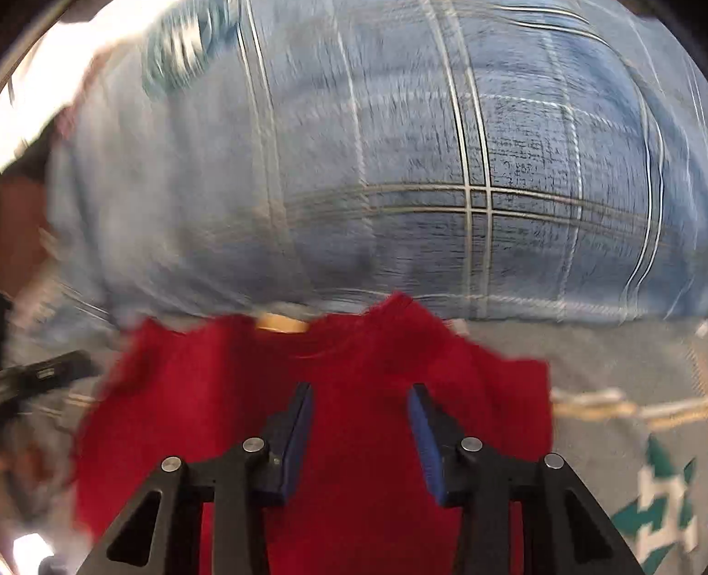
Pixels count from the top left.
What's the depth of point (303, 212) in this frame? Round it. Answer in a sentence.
The z-distance from the camera to point (303, 212) is 22 centimetres.
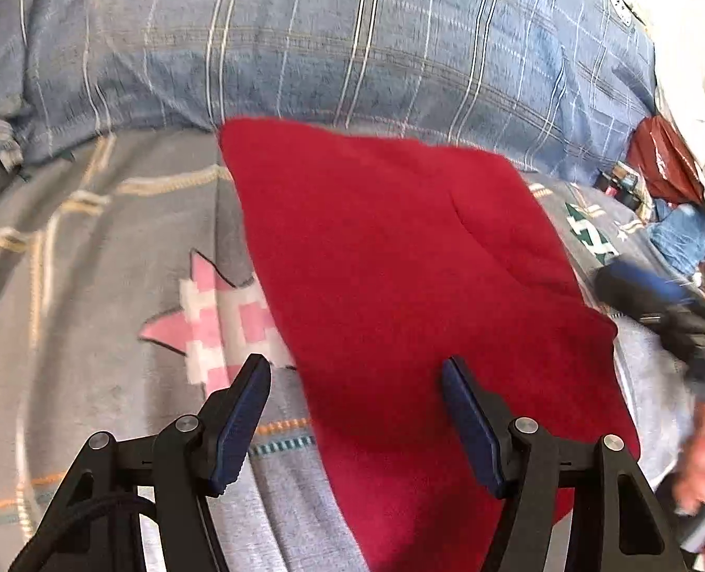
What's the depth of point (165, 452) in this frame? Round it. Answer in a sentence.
The z-distance from the camera to point (165, 452) is 6 centimetres.
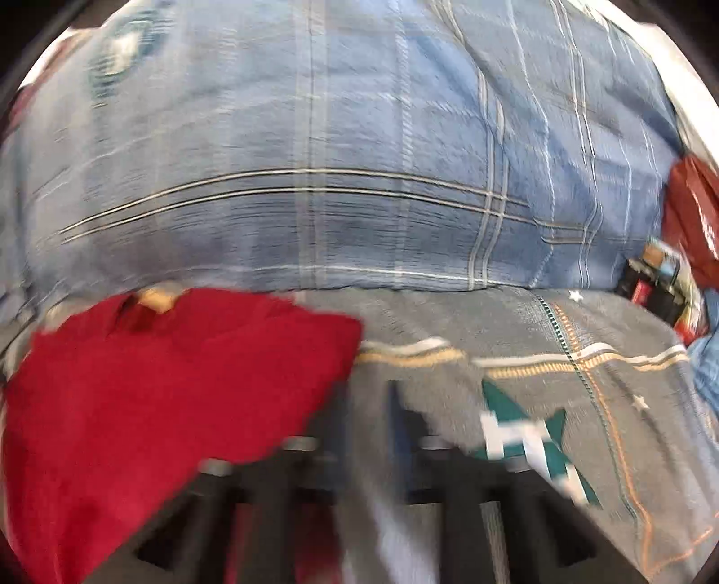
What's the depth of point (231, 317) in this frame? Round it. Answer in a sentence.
The z-distance from the camera to point (231, 317) is 20 centimetres.
